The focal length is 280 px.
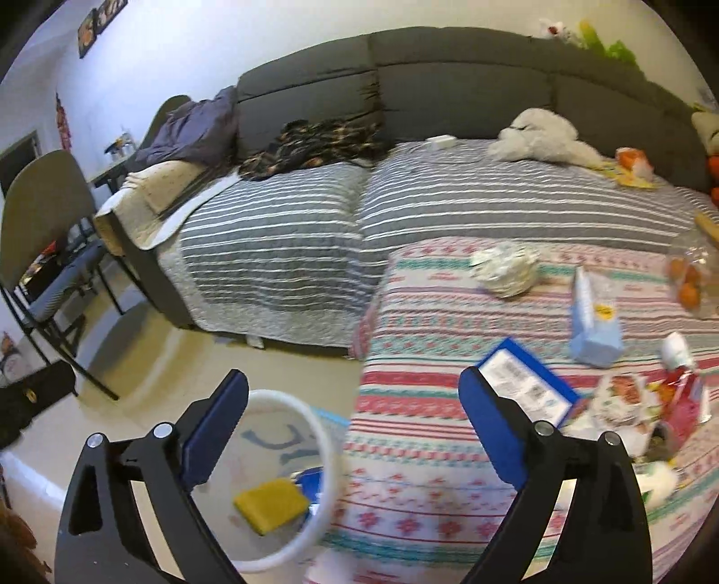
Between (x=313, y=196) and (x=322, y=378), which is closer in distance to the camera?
(x=313, y=196)

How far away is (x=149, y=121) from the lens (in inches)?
40.81

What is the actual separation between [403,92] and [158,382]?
3.827 ft

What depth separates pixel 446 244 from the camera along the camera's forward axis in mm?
347

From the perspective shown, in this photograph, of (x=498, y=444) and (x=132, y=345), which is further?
(x=132, y=345)

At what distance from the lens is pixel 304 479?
31.9cm

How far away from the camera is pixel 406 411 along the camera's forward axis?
0.681ft

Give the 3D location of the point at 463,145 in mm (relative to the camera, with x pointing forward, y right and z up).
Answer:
(606, 286, 397)

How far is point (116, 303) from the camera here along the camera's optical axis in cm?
100.1

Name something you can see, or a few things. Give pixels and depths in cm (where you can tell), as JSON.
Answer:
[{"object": "flat blue box", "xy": [526, 387], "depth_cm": 17.4}, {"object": "white bottle", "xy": [676, 351]}, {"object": "grey sofa", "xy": [292, 234], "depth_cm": 44.6}, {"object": "patterned cloth", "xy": [427, 449], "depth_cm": 17.9}, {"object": "bucket", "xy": [316, 420], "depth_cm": 21.2}, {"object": "light blue carton", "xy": [593, 319]}]

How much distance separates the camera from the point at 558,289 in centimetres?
26.1

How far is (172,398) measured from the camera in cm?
63.2

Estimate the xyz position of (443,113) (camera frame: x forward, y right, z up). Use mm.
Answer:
(648, 261, 536)

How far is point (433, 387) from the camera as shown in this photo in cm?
21.7

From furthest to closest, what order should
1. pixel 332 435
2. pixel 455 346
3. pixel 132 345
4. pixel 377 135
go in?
1. pixel 132 345
2. pixel 377 135
3. pixel 455 346
4. pixel 332 435

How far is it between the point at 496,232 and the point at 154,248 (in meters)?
0.73

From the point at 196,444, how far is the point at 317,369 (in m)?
0.59

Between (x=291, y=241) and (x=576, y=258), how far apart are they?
1.442ft
